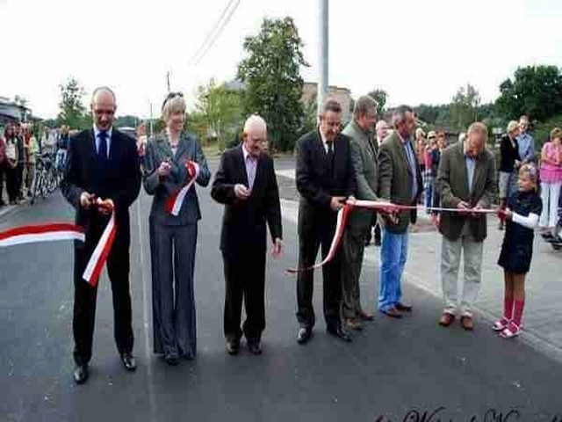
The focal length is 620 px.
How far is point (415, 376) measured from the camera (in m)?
4.96

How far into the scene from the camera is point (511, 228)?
5953 millimetres

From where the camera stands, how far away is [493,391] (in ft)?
15.3

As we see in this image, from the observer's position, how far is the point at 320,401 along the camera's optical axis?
14.7 ft

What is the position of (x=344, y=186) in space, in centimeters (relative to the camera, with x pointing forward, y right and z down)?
(576, 59, -22)

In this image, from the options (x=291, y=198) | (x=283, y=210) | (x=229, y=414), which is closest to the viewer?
(x=229, y=414)

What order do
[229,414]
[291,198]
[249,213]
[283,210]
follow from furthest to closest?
[291,198]
[283,210]
[249,213]
[229,414]

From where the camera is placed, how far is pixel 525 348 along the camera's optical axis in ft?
18.6

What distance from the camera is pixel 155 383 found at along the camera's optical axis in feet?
15.7

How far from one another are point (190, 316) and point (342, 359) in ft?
4.47

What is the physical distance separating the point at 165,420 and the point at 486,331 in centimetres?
344

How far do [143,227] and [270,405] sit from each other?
30.2 feet

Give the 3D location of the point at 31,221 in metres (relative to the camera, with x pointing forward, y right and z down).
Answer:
(13.28, -5.36, 0.24)

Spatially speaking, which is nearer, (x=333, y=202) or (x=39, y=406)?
(x=39, y=406)

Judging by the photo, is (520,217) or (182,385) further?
(520,217)

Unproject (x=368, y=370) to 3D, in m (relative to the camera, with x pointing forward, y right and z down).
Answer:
(5.10, 0.72, 1.31)

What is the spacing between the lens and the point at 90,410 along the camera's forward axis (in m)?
4.32

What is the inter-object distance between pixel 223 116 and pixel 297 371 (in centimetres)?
6290

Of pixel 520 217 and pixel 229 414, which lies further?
pixel 520 217

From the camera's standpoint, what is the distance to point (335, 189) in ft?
18.7

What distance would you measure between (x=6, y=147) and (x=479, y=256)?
43.0 feet

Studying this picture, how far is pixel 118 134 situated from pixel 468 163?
348 cm

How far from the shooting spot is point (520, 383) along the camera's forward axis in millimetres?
4840
